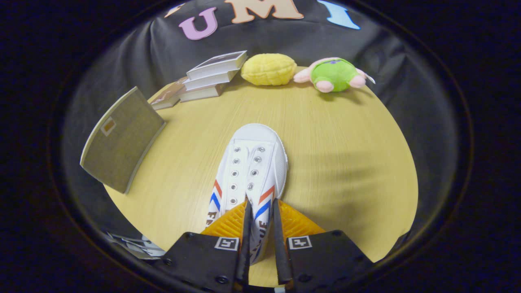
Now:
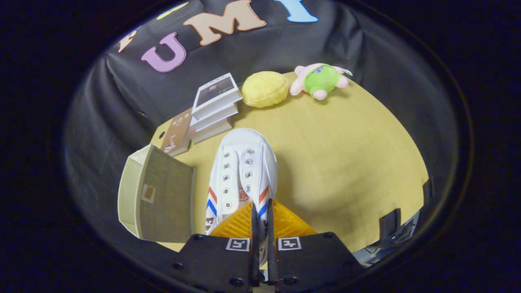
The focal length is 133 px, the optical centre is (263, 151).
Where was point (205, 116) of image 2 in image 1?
[198, 78]
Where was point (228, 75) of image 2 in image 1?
[244, 51]
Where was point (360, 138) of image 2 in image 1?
[349, 147]
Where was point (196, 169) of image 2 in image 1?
[167, 123]
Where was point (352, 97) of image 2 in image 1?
[365, 106]
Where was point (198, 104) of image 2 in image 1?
[198, 66]
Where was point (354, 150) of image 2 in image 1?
[333, 157]
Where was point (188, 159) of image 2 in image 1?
[167, 113]
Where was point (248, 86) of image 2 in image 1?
[250, 60]
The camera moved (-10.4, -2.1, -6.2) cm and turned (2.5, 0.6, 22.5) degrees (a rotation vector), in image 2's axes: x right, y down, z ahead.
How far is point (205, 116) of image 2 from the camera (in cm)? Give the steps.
Match in image 1: (198, 78)
Lens distortion: too large to triangulate
Depth ≈ 38.5 cm
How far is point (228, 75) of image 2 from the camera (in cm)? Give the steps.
Match in image 1: (244, 51)
Lens distortion: too large to triangulate
Depth ≈ 48.4 cm
